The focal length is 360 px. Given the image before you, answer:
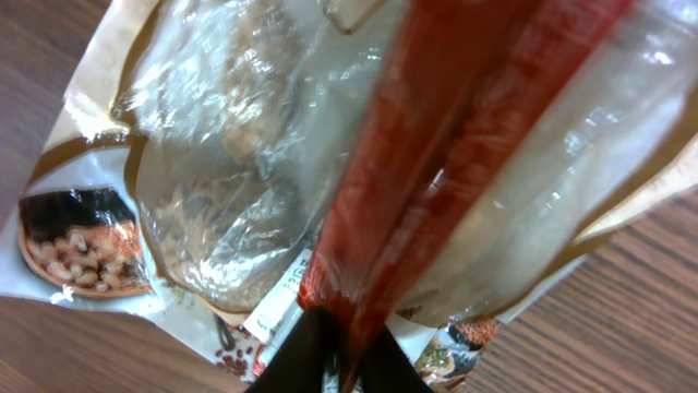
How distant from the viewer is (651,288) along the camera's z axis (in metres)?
0.095

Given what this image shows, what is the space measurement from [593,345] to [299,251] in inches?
3.62

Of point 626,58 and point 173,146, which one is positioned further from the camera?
point 173,146

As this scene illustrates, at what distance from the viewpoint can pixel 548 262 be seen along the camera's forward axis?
0.098m

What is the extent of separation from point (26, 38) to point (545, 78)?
18.2cm

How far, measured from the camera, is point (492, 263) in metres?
0.101

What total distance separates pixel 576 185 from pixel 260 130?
87 mm

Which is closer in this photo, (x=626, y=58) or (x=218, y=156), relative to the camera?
(x=626, y=58)

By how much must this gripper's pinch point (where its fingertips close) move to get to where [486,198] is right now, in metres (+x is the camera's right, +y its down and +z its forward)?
(0.039, -0.034, 0.002)

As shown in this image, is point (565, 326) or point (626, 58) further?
point (565, 326)

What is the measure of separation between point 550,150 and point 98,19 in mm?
152

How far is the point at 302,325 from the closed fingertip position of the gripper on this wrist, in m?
0.019

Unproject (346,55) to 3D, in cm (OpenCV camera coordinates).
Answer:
(0.0, -3.8, 9.7)

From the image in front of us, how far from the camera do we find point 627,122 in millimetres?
86

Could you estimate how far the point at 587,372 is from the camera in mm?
107

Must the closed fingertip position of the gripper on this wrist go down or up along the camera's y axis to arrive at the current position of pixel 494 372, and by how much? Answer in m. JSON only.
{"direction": "down", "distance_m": 0.024}

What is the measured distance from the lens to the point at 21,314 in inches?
7.64

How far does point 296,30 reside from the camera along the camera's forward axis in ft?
0.317

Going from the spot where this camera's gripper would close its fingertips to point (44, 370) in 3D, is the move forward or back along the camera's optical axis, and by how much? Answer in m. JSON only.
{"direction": "forward", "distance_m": 0.109}

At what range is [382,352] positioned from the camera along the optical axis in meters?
0.067

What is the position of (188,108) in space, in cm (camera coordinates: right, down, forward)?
(-4.6, -2.5, 10.2)

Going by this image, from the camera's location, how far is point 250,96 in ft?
0.331

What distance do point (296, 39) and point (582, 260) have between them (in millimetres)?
100

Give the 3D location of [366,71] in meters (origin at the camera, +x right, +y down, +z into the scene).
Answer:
(0.006, -0.034, 0.097)

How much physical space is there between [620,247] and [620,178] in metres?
0.020
